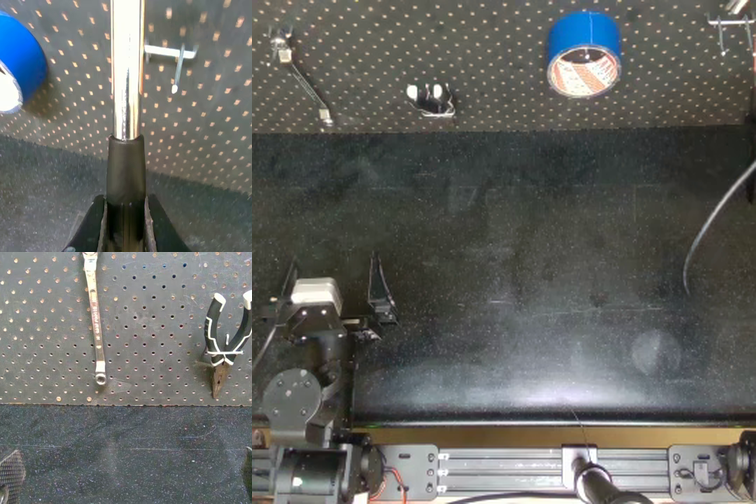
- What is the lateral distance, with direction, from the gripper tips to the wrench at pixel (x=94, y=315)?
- 6.0 centimetres left
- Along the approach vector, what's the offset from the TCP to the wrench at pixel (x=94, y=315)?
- 24.5 centimetres
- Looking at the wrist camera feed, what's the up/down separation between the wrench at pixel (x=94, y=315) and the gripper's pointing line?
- 1.3 centimetres up
